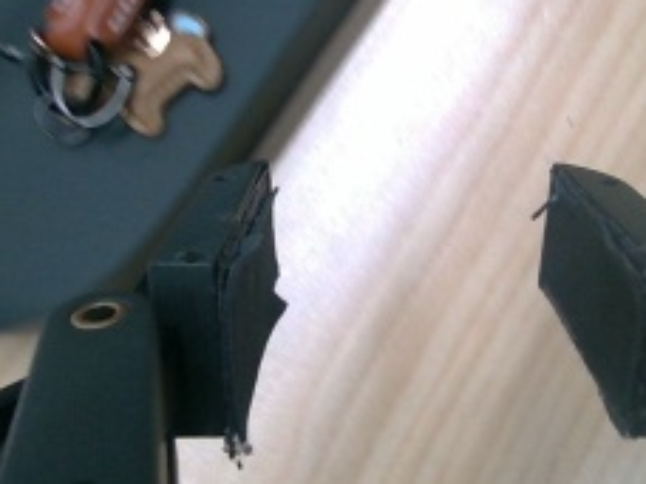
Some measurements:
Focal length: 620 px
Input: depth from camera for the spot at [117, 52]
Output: 202 mm.
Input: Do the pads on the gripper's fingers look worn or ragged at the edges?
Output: Yes, they look ragged.
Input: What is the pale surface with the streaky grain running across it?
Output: A light wooden surface
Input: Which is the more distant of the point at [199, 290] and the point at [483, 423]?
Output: The point at [483, 423].
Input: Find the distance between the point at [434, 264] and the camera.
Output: 186 mm.
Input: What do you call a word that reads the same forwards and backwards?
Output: A palindrome
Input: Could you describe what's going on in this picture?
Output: A dark two-fingered gripper is held open above a pale surface with wood grain. Beyond it, at the upper left, some small items with metal rings rest on a dark surface, slightly out of focus.
